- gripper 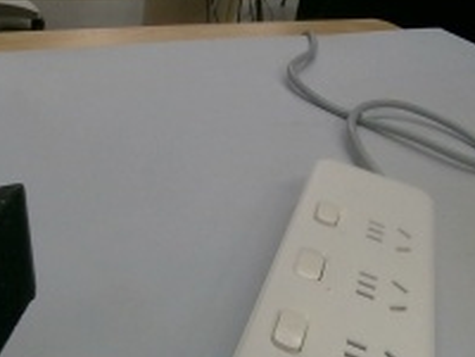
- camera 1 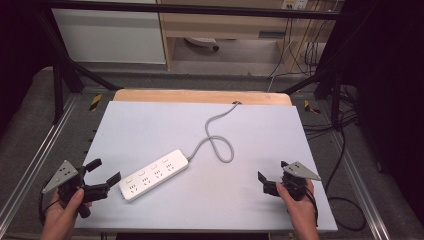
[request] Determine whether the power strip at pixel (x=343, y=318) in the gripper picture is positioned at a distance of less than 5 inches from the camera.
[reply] no
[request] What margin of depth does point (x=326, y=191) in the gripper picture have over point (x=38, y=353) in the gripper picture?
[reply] approx. 3 inches
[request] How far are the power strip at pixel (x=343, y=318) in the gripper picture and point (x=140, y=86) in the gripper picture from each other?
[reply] approx. 11 inches
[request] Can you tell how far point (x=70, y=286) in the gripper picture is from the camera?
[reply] approx. 9 inches
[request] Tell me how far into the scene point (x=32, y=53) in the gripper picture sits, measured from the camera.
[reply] approx. 17 inches
